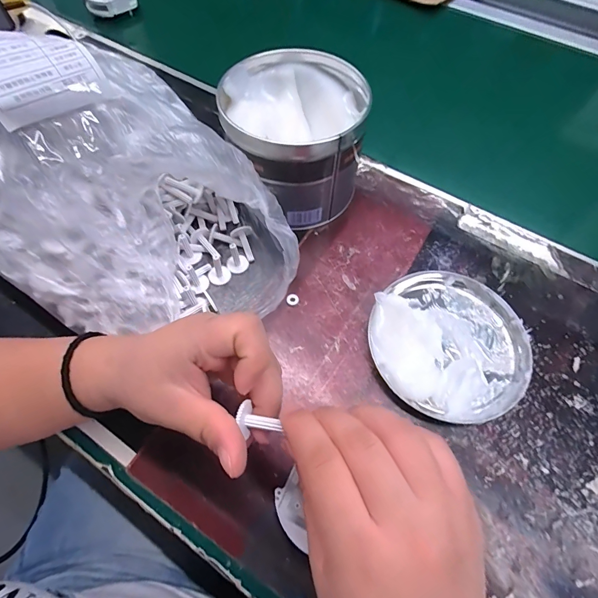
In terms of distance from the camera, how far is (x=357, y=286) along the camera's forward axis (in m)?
0.33

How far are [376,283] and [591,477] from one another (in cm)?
21.2

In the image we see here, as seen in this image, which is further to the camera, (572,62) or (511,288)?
(572,62)

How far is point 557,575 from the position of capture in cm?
23.0

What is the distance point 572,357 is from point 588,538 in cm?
13.2

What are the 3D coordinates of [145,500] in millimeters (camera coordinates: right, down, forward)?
(-107, 140, 247)

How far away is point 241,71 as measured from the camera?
0.32 meters

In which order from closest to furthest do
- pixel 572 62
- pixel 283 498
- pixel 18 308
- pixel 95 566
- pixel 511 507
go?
pixel 283 498 < pixel 511 507 < pixel 18 308 < pixel 95 566 < pixel 572 62

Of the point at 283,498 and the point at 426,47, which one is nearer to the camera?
the point at 283,498

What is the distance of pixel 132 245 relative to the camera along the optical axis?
27.7 centimetres

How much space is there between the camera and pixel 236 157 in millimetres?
268

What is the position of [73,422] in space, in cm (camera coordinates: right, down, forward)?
(-15.7, 8.6, 24.8)

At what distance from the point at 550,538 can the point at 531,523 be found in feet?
0.04

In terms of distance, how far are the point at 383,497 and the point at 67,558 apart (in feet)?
1.29

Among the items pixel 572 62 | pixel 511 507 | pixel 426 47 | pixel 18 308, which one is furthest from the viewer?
pixel 426 47

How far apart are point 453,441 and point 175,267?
26.2 centimetres

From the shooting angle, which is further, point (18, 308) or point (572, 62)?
point (572, 62)

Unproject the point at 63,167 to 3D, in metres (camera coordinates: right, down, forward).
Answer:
(-0.164, -0.092, 0.248)

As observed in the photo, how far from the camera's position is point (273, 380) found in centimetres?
18.8

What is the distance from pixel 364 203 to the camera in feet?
1.22

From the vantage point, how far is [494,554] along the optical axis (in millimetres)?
234

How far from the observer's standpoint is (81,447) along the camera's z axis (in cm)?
26.1

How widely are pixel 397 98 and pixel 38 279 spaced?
71.9cm
